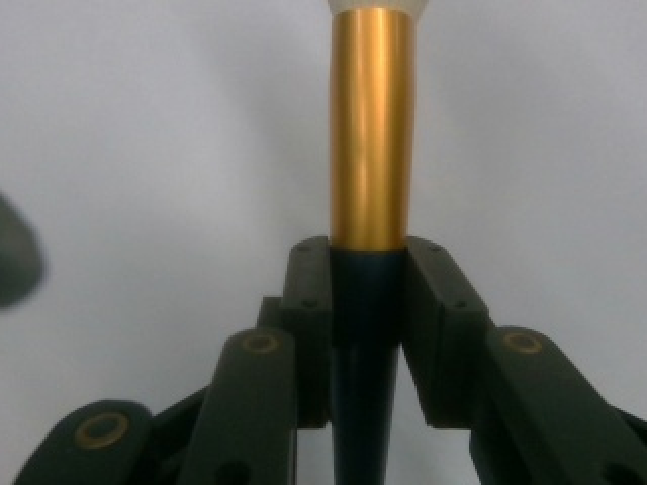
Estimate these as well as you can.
**Question:** Order the point at column 486, row 225 and the point at column 377, row 211 by distance to the camera: which is closest?
(A) the point at column 377, row 211
(B) the point at column 486, row 225
**Answer:** A

**Question:** Depth of the point at column 470, row 308 from the viewer?
(A) 17 millimetres
(B) 69 millimetres
(C) 34 millimetres
**Answer:** B

**Question:** Let me know the depth of the point at column 571, row 136.
(A) 621 millimetres
(B) 322 millimetres
(C) 167 millimetres
**Answer:** C

**Question:** the point at column 366, row 67 or the point at column 627, row 205 nearer to camera
(A) the point at column 366, row 67
(B) the point at column 627, row 205
**Answer:** A

**Question:** Estimate the distance between the camera and the point at column 455, row 298.
(A) 137 millimetres
(B) 72 millimetres
**Answer:** B

**Question:** If you stretched a string from the point at column 486, row 225 straight to the point at column 377, row 211, how long would it be?
(A) 59 millimetres
(B) 94 millimetres
**Answer:** B

